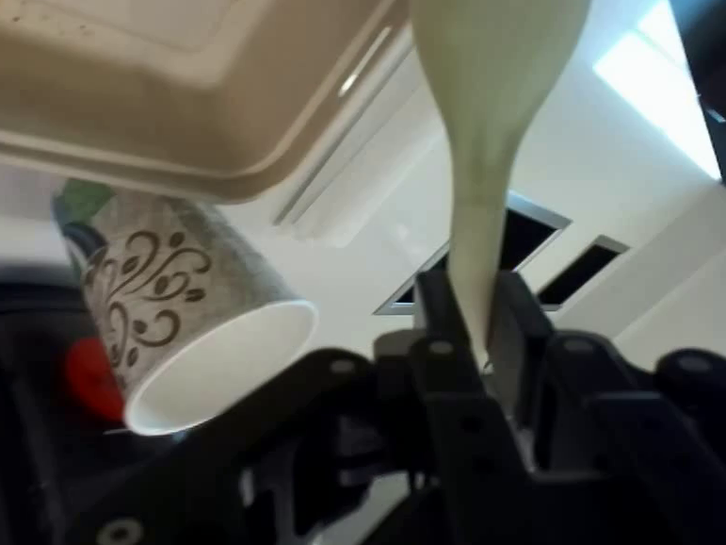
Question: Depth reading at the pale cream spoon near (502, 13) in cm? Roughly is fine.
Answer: 15

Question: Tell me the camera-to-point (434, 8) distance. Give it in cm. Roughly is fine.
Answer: 15

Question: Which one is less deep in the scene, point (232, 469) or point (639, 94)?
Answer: point (232, 469)

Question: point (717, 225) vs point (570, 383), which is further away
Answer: point (717, 225)

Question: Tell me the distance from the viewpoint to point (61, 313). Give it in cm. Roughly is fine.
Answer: 35

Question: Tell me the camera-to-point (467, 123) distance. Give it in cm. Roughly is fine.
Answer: 15

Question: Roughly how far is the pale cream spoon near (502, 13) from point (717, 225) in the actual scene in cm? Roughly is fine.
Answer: 126

